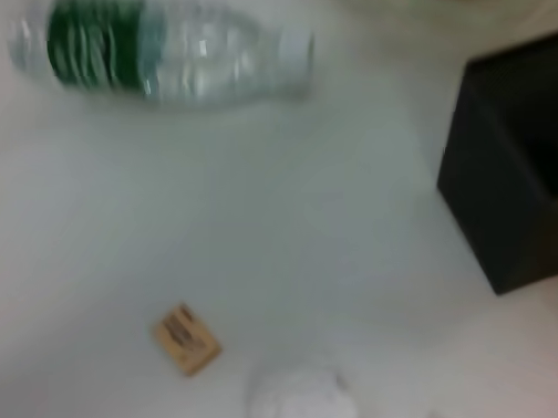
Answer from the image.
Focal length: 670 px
Looking through the camera, the bottle @ (157, 45) is about 41.7 cm away.
By my estimate, the spot at pixel (57, 343) is 36.0 cm from the camera.
The camera is separated from the spot at pixel (425, 137) by 40.1 cm.
The spot at pixel (52, 147) appears at a camera distance of 42.3 cm.
The spot at pixel (102, 306) has a depth from the camera of 36.7 cm.
The photo places the spot at pixel (42, 134) at a depth of 43.0 cm.
The spot at pixel (401, 181) has a depth from the camera of 38.7 cm.
